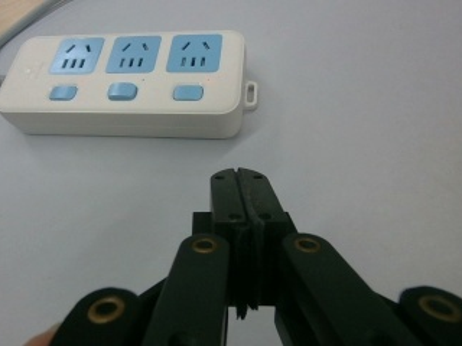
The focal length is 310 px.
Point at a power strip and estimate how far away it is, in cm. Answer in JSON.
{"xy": [153, 84], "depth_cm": 19.6}
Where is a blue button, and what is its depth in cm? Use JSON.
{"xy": [121, 90], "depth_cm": 19.4}
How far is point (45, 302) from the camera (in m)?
0.173
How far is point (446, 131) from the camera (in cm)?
19.3
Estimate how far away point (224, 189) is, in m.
0.101
